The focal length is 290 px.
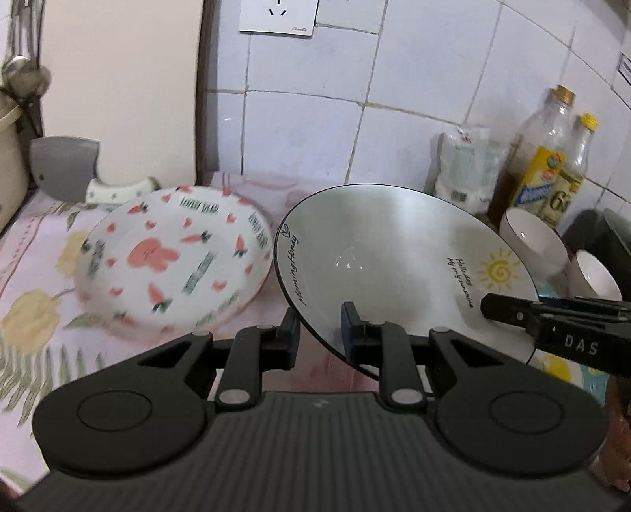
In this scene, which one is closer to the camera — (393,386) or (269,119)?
(393,386)

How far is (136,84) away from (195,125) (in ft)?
0.316

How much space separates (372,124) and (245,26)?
205 mm

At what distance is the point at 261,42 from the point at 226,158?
6.58 inches

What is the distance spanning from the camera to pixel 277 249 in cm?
17.9

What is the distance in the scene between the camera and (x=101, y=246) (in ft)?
0.801

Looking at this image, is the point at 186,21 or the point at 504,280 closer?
the point at 504,280

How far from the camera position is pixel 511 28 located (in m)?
0.246

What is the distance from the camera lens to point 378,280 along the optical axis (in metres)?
0.212

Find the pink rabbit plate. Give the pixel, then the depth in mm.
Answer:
(174, 260), 269 mm

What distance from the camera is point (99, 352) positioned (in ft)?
0.616

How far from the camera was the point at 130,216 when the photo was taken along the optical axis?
281mm

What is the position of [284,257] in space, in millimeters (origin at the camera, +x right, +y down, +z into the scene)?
(-21, 9, 179)

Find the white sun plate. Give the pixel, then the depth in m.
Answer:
[394, 252], 0.233 m

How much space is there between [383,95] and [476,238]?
217mm

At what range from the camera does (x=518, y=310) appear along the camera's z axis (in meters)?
0.151

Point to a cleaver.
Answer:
(63, 167)

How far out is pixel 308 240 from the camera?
20.8 cm

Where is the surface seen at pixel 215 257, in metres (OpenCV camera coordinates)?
(-0.102, 0.014, 0.282)

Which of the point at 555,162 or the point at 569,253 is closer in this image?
the point at 555,162
